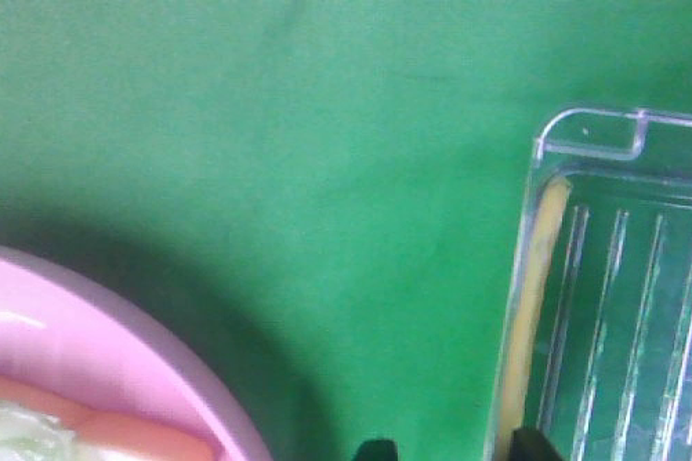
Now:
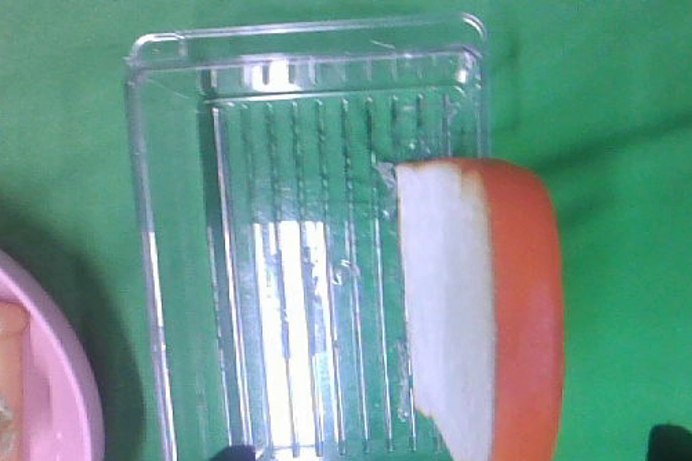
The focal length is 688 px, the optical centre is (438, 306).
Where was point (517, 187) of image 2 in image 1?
out of view
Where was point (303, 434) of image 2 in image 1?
out of view
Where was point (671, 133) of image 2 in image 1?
out of view
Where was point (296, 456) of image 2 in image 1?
out of view
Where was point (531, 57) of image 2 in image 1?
out of view
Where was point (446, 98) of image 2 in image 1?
out of view
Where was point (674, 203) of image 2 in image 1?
out of view
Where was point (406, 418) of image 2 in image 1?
out of view
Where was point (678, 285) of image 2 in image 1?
out of view
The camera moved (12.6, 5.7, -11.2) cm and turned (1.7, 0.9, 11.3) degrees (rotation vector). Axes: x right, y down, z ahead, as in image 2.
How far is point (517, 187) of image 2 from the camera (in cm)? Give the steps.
Match in image 1: out of view, so can't triangulate
Estimated depth ≈ 18.4 cm
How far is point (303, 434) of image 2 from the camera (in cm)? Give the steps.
Match in image 1: out of view, so can't triangulate
Estimated depth ≈ 32.1 cm
